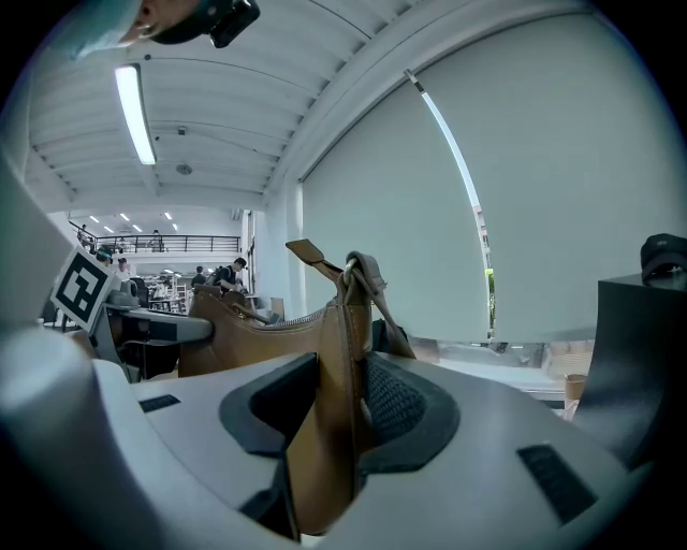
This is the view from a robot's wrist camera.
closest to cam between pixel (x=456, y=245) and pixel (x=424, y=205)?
Pixel (x=456, y=245) sits closer.
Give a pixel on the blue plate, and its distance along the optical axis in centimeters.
There isn't a blue plate in this view.
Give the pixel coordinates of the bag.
(x=259, y=338)
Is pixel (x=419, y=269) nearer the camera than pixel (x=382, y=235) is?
yes
